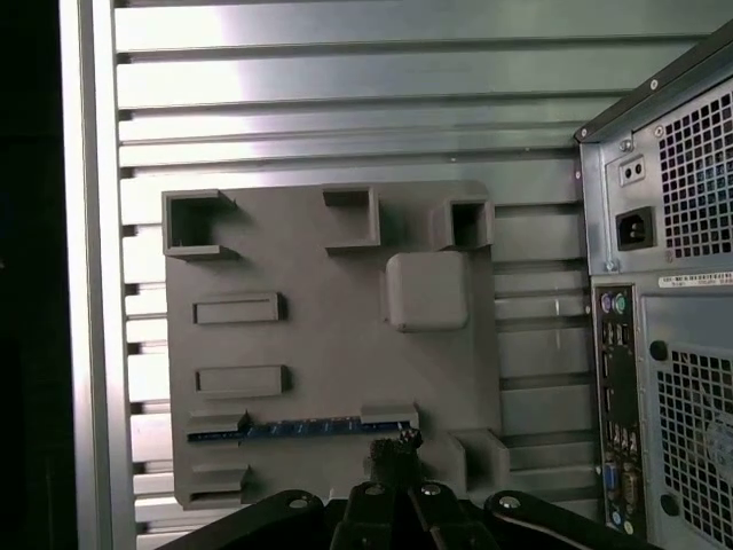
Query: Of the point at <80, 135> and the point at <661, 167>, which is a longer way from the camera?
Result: The point at <80, 135>
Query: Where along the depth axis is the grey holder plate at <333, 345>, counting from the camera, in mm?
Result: 299 mm
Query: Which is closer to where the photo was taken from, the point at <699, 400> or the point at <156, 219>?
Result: The point at <699, 400>
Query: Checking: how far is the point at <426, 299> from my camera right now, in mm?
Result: 164 mm
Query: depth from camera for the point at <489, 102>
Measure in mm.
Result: 317 mm
